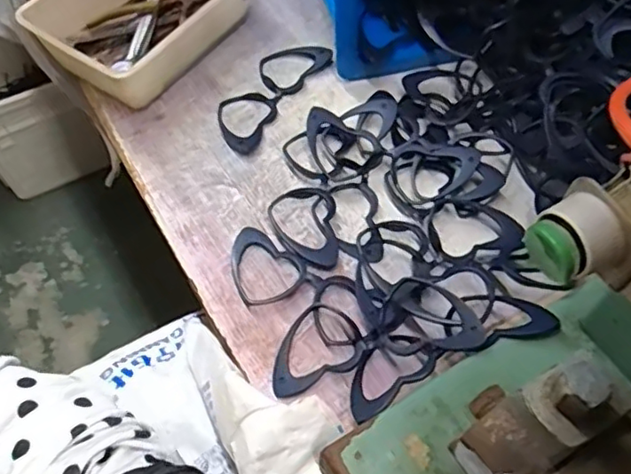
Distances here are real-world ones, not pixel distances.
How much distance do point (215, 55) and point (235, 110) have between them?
0.284ft

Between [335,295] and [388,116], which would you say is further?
[388,116]

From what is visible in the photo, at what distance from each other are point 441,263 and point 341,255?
0.079 meters

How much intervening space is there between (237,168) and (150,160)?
81 millimetres

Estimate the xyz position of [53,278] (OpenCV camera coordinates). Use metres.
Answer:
(-0.563, 0.089, 1.314)

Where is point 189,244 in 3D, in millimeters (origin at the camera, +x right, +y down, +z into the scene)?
(-106, 6, 519)

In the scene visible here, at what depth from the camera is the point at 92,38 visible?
0.631 m

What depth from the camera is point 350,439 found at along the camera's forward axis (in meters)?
0.394

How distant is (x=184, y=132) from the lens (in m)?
0.583

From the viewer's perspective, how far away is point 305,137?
566 mm

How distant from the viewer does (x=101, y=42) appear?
634 mm

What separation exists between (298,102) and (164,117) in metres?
0.132

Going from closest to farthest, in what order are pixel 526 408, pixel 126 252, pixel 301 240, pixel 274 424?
pixel 526 408 → pixel 274 424 → pixel 301 240 → pixel 126 252

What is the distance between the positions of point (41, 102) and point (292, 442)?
1.029m

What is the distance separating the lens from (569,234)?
0.580 ft

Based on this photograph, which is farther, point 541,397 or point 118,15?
point 118,15

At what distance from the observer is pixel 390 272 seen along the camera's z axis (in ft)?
1.665

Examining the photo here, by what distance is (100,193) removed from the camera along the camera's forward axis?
1.443 m

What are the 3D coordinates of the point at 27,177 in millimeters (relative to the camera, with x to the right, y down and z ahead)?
(-656, -134, 1384)

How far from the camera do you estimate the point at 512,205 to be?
54.0 centimetres

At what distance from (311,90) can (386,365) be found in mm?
288

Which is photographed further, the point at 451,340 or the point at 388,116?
the point at 388,116

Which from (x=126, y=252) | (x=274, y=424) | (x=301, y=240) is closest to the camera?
(x=274, y=424)
